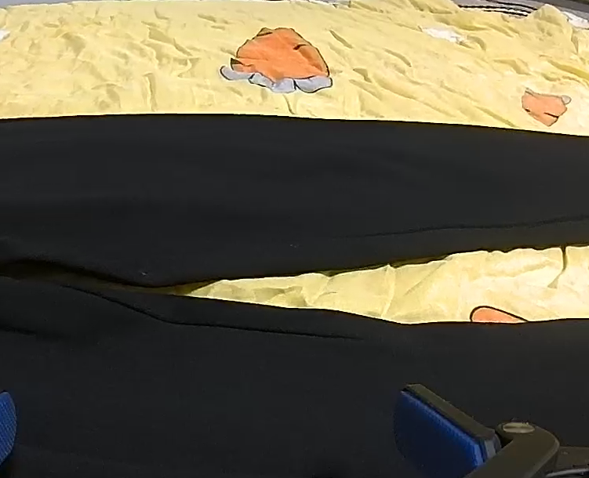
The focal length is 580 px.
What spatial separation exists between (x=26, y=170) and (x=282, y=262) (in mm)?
165

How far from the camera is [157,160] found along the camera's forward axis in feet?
1.104

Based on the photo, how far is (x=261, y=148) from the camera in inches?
14.14

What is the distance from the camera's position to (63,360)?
0.687 feet

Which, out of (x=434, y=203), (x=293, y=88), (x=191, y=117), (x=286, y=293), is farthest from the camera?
(x=293, y=88)

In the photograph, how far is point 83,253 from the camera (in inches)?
9.75

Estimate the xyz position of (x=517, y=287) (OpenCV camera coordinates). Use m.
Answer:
(0.114, 0.024, 0.284)

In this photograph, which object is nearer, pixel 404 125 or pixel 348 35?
pixel 404 125

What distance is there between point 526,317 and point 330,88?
278 mm

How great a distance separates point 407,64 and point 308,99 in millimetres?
165

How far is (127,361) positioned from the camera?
0.214 m

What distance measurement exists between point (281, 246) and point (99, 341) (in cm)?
10.0

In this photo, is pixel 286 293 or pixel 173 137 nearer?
pixel 286 293

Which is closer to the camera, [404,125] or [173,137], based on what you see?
[173,137]

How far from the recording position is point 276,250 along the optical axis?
0.279 metres

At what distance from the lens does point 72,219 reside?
0.903 ft

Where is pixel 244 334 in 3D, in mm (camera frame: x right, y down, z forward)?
(-20, 38, 233)

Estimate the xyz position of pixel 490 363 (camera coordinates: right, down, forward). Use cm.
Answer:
(8.3, 5.1, 23.4)

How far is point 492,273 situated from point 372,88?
0.244 metres

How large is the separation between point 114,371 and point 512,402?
0.155 m

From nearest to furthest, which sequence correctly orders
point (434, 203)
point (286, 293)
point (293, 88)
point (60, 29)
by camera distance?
point (286, 293) → point (434, 203) → point (293, 88) → point (60, 29)

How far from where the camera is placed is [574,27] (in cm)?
88.1

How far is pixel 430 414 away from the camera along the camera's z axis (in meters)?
0.116
